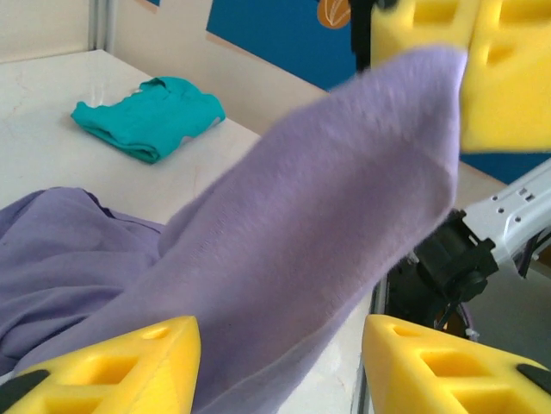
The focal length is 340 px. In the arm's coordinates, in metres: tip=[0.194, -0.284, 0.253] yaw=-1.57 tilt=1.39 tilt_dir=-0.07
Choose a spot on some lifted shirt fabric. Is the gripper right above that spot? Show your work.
Lifted shirt fabric: at (327, 197)
Where the gripper would land: (273, 346)
Error right in the image ≈ 0.000 m
Error up in the image ≈ 0.017 m
Image right, in the arm's axes = (cos(yaw), sin(yaw)) = (cos(-1.57), sin(-1.57)) = (0.001, -1.000)
Image up, in the arm's axes = (-sin(yaw), cos(yaw)) = (1.000, 0.001)
Move = error right * image right + error up * image up = 0.000 * (0.001, -1.000) + 0.017 * (1.000, 0.001) = (0.017, 0.000) m
Goal = tip + move = (0.194, -0.284) + (0.017, 0.000) = (0.211, -0.284) m
Distance to move = sqrt(0.017^2 + 0.000^2) = 0.017 m
Lined up (within 0.02 m)? 0.017 < 0.02, so yes
